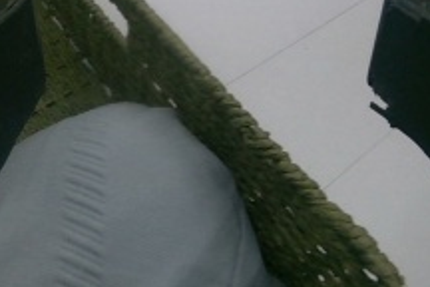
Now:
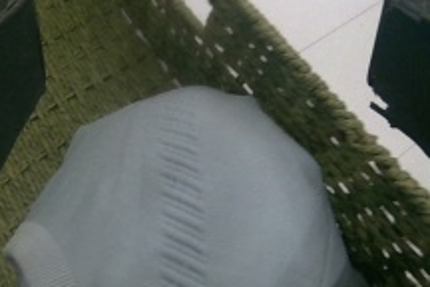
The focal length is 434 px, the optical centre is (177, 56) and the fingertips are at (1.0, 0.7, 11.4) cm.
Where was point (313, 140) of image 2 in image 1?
[225, 146]
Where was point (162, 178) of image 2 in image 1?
[67, 184]
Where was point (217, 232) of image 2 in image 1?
[118, 235]
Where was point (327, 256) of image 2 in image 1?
[237, 260]
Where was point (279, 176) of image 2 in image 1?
[187, 180]
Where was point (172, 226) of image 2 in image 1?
[72, 230]
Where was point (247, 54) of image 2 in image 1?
[164, 67]
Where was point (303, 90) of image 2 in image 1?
[205, 94]
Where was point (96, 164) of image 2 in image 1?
[7, 174]
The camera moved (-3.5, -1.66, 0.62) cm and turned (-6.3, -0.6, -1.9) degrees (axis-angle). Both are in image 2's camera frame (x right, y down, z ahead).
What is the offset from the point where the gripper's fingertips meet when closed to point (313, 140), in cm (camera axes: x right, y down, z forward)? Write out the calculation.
Same point in image 1: (225, 146)
Lens distortion: small
Corrected for the turn = (225, 146) rotated by (6.3, 0.6, 1.9) degrees = (227, 99)
Disparity in x = 227 - 313 = -86 px
Pixels from centre = 227 - 177 = 50 px
Depth = (focal length * move right - pixels from centre * move ahead) / disparity = (434 * (-3.5) - 50 * 0.62) / (-86) = (-1519 - 31) / (-86) = -1550 / (-86) = 18.0 cm
Right of the camera = (x - centre x) * depth / focal length = (313 - 177) * 18.0 / 434 = 5.6 cm
Down from the camera = (y - centre y) * depth / focal length = (140 - 56) * 18.0 / 434 = 3.5 cm
From the fingertips = (right, down, depth) - fingertips = (5.6, 3.5, 18.0) - (1.0, 0.7, 11.4) = (4.6, 2.8, 6.6) cm
Between the fingers? no
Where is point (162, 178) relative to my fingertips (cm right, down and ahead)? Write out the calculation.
Same point in image 1: (67, 184)
Lens distortion: small
Corrected for the turn = (67, 184) rotated by (6.3, 0.6, 1.9) degrees = (71, 130)
Disparity in x = 71 - 162 = -91 px
Pixels from centre = 71 - 177 = -106 px
Depth = (focal length * move right - pixels from centre * move ahead) / disparity = (434 * (-3.5) - (-106) * 0.62) / (-91) = (-1519 - (-65.72)) / (-91) = -1453.28 / (-91) = 16.0 cm
Right of the camera = (x - centre x) * depth / focal length = (162 - 177) * 16.0 / 434 = -0.6 cm
Down from the camera = (y - centre y) * depth / focal length = (178 - 56) * 16.0 / 434 = 4.5 cm
From the fingertips = (right, down, depth) - fingertips = (-0.6, 4.5, 16.0) - (1.0, 0.7, 11.4) = (-1.6, 3.8, 4.6) cm
Between the fingers? no
